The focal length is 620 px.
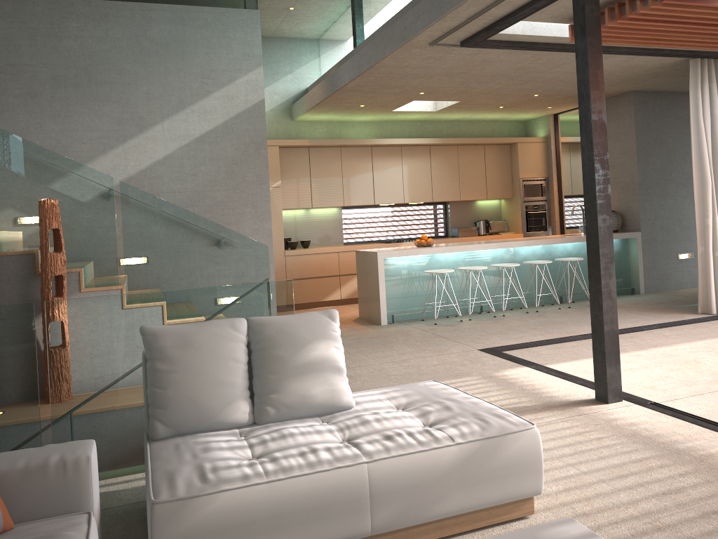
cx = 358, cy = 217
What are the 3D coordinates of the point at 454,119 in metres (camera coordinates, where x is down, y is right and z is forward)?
(-1.70, 1.67, 10.80)

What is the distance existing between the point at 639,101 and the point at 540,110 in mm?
1686

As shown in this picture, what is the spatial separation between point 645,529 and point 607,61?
5.75 metres

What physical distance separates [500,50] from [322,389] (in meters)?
4.51

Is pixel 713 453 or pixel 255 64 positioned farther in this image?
pixel 255 64

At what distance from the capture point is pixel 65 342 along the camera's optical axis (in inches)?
128

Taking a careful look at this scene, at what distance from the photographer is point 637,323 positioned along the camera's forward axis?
6771 millimetres

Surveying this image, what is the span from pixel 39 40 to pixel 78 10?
0.51 metres

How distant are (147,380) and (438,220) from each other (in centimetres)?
860

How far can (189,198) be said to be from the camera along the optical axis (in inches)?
269

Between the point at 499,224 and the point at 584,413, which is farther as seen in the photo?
the point at 499,224

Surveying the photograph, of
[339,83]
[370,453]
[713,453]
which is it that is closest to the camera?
[370,453]

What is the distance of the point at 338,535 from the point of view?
90.7 inches

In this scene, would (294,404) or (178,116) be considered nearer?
(294,404)

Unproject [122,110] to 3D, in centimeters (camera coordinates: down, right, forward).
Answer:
(-114, -253, 662)

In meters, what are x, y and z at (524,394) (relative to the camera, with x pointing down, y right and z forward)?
(1.26, 1.18, 4.43)

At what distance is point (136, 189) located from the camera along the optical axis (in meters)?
5.40

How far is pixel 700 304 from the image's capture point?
7.14 metres

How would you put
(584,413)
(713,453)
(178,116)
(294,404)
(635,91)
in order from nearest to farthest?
(294,404) → (713,453) → (584,413) → (178,116) → (635,91)

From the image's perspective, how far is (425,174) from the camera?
1035 cm

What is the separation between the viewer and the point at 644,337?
614 centimetres

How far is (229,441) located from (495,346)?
3891mm

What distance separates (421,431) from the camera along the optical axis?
2.61 metres
